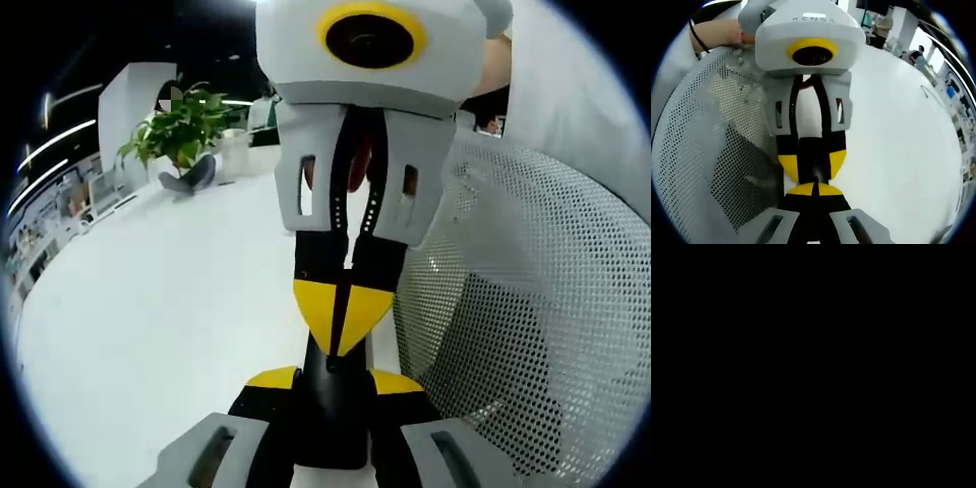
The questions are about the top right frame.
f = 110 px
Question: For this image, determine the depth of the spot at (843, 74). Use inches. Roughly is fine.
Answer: around 4 in

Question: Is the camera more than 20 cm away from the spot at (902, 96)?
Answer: yes

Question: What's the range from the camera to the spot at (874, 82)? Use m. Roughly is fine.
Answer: around 0.26 m

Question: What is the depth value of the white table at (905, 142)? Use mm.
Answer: around 172 mm

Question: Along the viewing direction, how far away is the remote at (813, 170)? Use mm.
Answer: around 121 mm

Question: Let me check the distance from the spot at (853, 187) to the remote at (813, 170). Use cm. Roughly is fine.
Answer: around 7 cm

